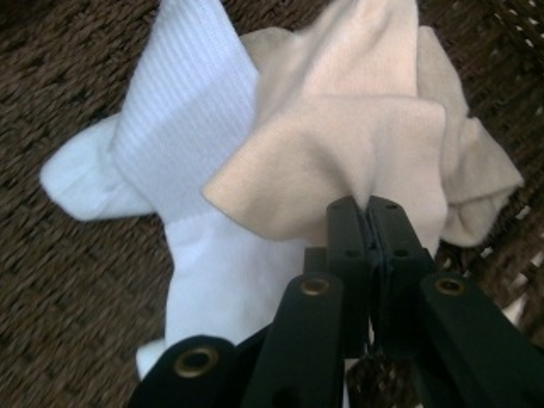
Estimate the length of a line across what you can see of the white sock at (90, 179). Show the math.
True size ≈ 3.7 cm
Opposite edges: (75, 136), (105, 218)
Size in pixels = √((105 - 75)² + (218 - 136)²) = 87 px
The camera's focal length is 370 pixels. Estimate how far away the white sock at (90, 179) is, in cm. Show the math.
Depth = focal length · true size / size in pixels = 370 · 3.7 / 87 = 15.7 cm
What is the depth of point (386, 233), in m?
0.090
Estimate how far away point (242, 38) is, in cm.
16.1
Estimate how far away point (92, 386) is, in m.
0.168
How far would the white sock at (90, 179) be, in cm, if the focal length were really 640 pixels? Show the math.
Depth = focal length · true size / size in pixels = 640 · 3.7 / 87 = 27.2 cm
